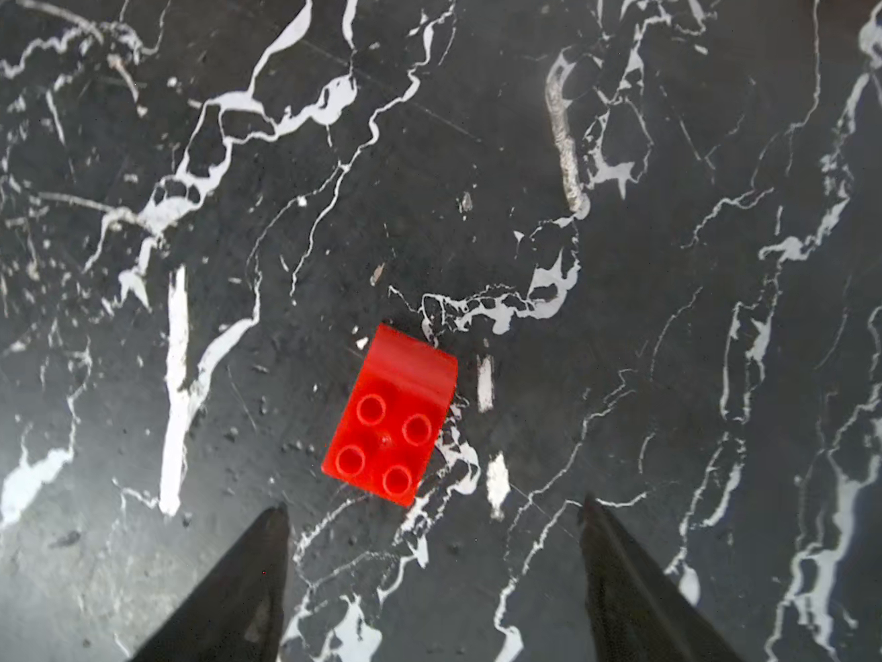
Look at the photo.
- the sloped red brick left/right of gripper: left
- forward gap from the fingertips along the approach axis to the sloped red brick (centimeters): 5
